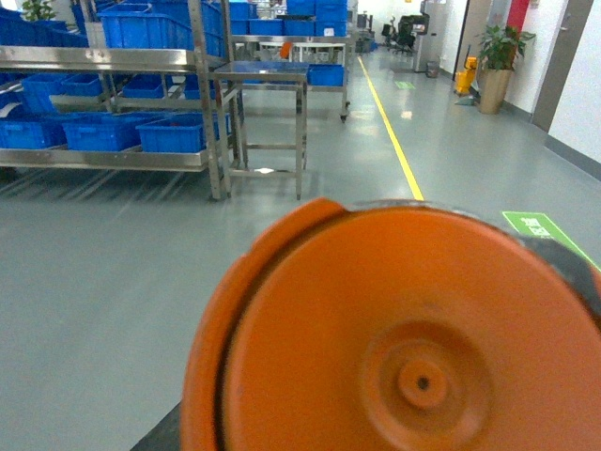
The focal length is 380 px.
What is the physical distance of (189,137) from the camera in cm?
215.0

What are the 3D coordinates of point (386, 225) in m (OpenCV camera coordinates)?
(0.018, -0.002, 0.086)

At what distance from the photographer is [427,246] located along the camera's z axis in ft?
0.274

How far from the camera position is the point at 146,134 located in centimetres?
215.2

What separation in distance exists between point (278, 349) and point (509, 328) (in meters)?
0.048

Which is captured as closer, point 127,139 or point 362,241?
point 362,241

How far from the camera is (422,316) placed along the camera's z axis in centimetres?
8.1

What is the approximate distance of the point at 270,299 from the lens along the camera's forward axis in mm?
82

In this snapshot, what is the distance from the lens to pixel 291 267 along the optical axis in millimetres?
84

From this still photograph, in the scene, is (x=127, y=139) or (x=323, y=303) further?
(x=127, y=139)

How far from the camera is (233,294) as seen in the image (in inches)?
3.21

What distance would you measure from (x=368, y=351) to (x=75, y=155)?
2.568 meters

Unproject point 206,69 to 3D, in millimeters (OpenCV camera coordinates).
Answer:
(-554, -900, 2057)

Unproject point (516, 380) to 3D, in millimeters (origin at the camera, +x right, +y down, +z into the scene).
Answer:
(41, 29, 74)

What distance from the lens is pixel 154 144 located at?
2176 mm

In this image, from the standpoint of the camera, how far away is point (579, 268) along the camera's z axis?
80mm

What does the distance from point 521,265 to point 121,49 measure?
2.252m

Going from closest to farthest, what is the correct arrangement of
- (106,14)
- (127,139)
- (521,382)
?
1. (521,382)
2. (106,14)
3. (127,139)

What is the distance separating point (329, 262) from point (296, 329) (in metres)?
0.016

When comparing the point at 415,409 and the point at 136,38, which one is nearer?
the point at 415,409

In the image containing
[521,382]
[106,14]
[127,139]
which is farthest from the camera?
[127,139]

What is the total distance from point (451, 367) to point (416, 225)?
0.102 ft

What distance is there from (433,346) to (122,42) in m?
2.269
